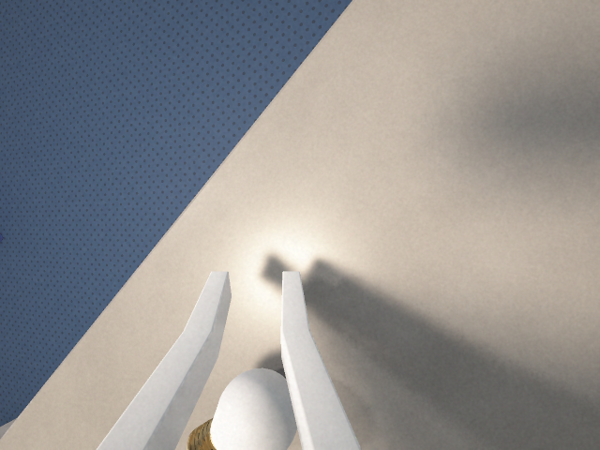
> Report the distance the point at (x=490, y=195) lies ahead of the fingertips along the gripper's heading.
0.7 cm
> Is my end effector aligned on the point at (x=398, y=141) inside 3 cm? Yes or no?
No
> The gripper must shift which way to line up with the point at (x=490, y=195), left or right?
Right
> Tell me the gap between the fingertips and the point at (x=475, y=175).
7.4 cm
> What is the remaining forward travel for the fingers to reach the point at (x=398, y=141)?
2.3 cm
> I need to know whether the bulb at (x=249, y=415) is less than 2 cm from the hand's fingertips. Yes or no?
No
